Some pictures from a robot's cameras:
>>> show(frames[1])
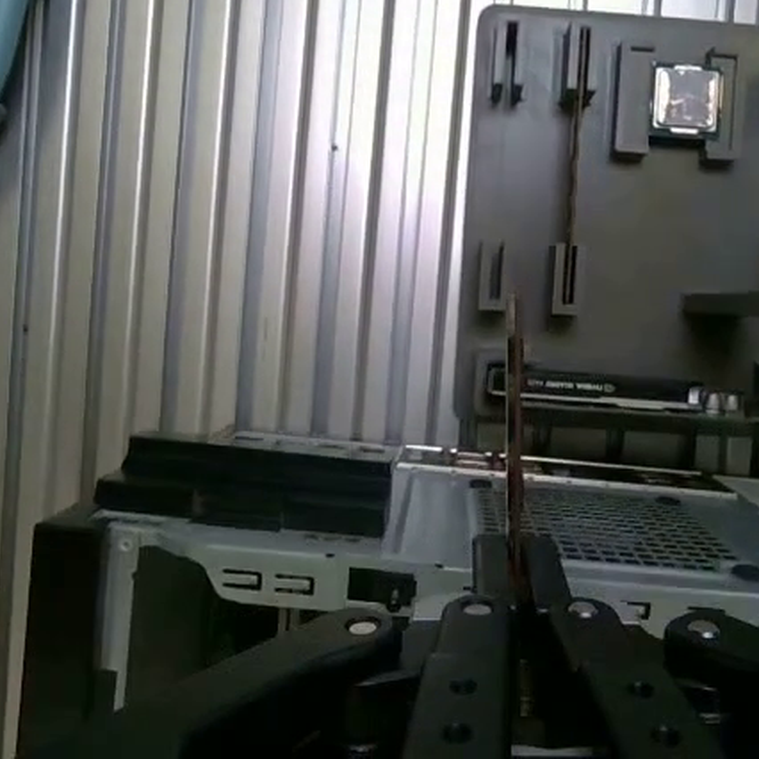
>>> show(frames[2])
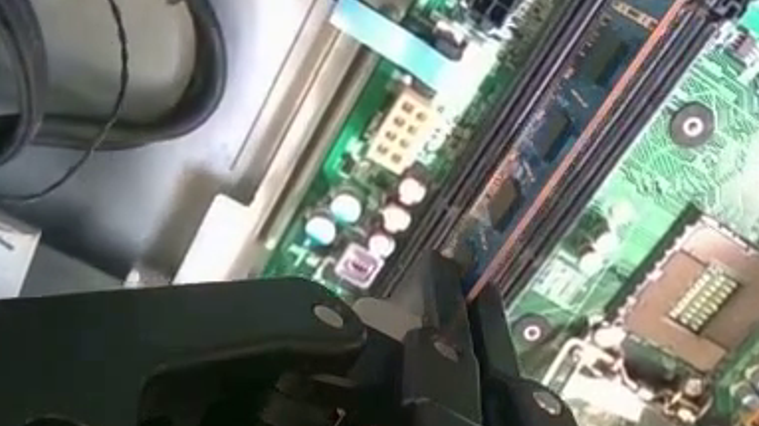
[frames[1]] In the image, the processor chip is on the right.
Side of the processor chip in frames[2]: right.
